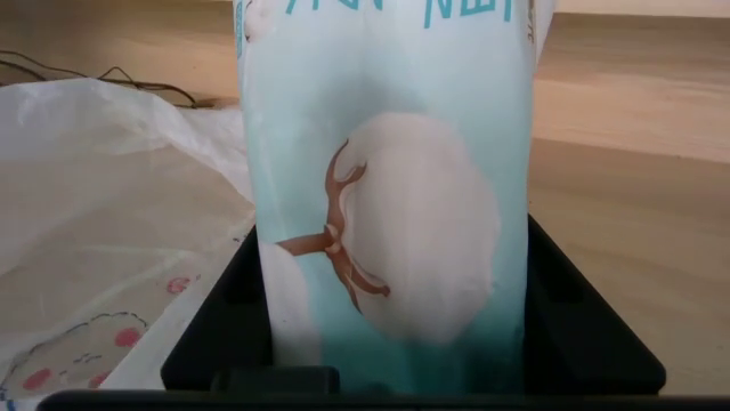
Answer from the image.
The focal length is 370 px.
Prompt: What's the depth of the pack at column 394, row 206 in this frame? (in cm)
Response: About 7.9 centimetres.

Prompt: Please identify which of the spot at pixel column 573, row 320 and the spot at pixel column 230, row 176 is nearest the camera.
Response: The spot at pixel column 573, row 320.

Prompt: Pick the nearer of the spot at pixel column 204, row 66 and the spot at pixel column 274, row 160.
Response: The spot at pixel column 274, row 160.

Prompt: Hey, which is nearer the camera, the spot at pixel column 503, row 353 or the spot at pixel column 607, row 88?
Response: The spot at pixel column 503, row 353.

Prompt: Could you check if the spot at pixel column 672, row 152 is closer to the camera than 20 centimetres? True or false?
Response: False.

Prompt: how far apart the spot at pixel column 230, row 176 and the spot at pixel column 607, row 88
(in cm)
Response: About 44.4 centimetres.

